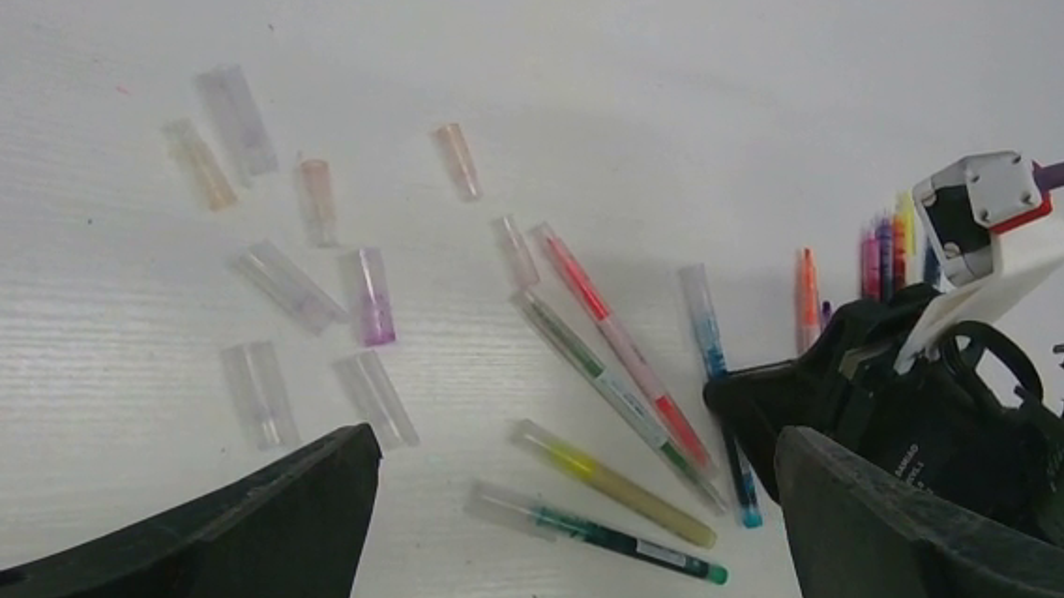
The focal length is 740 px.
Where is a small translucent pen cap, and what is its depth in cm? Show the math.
Location: (251, 364)
Opposite edges: (244, 345), (274, 448)
Span in pixels = √((274 - 244)² + (448 - 345)²) = 107 px
Real span ≈ 4.0 cm
Distance = focal length × real span / span in pixels = 740 × 4.0 / 107 = 27.7 cm
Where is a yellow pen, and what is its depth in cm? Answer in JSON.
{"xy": [559, 452], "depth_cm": 33.1}
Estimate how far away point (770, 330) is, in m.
0.408
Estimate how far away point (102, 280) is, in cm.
25.2
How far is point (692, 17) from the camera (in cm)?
40.0
